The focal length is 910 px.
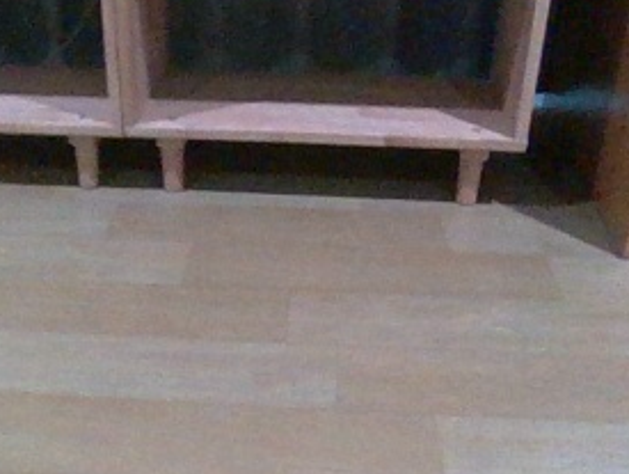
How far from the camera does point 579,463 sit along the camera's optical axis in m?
0.890

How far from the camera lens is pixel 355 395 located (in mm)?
965

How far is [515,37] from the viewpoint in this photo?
1.357m

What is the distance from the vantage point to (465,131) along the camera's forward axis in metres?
1.388

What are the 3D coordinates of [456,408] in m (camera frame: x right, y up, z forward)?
(0.147, -0.180, 0.955)

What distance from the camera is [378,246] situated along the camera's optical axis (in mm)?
1268

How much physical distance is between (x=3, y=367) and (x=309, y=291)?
38.7 cm

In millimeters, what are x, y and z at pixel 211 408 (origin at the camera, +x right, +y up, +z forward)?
(-107, -178, 931)

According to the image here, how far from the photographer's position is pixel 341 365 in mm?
1010

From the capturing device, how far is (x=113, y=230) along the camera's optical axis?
126.9 centimetres

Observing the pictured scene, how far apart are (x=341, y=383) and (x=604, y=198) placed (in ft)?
1.828

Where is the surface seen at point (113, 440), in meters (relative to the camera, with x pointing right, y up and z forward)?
(-0.199, -0.202, 0.878)

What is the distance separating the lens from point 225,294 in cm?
113.5

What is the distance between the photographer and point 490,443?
910 millimetres

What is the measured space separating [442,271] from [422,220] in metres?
0.145

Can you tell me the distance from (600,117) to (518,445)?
61.5 centimetres
